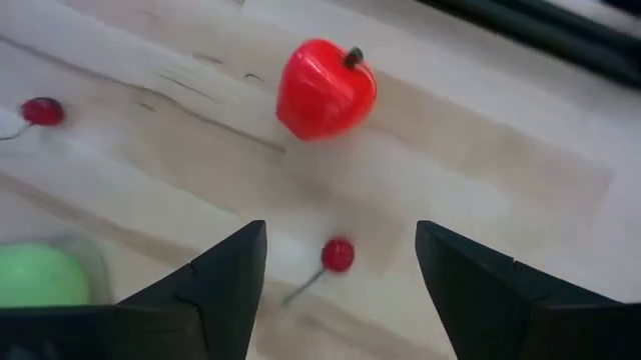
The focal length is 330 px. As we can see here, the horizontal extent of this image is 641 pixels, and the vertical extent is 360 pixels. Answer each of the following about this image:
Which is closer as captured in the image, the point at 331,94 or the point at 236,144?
the point at 331,94

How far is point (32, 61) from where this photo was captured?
239 millimetres

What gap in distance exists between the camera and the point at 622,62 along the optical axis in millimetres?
197

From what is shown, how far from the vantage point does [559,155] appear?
21.6 cm

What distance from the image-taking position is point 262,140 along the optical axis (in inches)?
9.04

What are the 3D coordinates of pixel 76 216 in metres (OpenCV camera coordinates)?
(-0.182, 0.029, 0.241)

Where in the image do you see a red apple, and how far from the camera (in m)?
(326, 89), 0.177 m

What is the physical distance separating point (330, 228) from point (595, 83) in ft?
0.661

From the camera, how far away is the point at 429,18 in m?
0.219

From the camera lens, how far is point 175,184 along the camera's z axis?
235mm

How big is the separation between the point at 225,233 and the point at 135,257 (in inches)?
2.81

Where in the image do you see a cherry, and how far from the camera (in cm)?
[337,254], 21.2 cm

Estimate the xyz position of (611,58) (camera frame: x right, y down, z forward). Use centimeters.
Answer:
(17.9, -7.4, 19.8)

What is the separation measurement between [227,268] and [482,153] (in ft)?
0.661

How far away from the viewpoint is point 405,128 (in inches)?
8.78

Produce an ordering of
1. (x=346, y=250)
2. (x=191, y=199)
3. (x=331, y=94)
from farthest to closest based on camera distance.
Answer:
(x=191, y=199), (x=346, y=250), (x=331, y=94)

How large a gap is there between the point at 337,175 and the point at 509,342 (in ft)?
0.553

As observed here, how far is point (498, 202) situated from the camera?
0.220 metres

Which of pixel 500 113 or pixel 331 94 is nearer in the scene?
pixel 331 94
